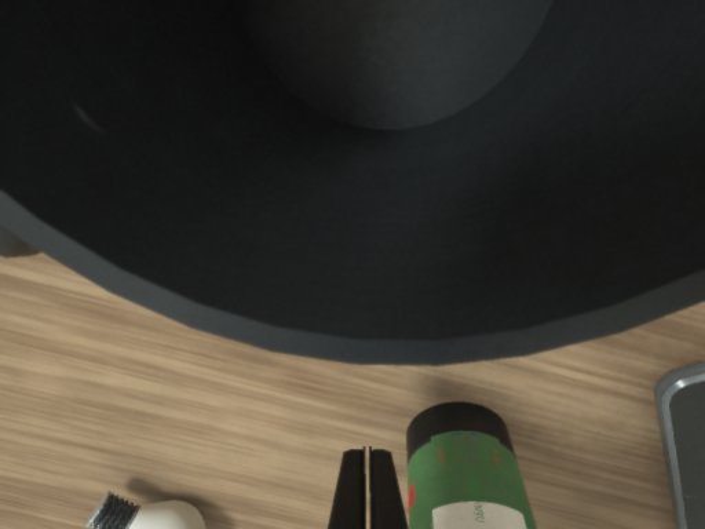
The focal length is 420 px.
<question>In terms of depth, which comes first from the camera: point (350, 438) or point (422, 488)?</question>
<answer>point (422, 488)</answer>
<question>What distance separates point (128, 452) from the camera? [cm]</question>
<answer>21.1 cm</answer>
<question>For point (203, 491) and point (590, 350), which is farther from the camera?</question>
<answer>point (203, 491)</answer>
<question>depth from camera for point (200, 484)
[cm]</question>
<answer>21.8 cm</answer>
